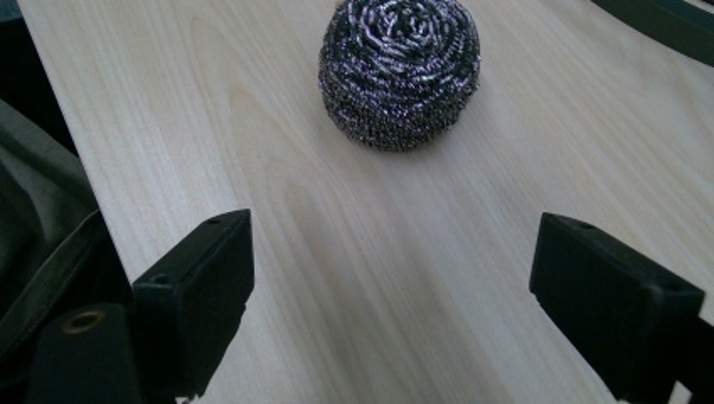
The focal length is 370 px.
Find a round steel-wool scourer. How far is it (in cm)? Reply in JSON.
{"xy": [399, 71], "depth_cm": 12.4}
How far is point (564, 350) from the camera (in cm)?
13.8
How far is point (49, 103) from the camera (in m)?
0.261
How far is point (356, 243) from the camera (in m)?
0.145
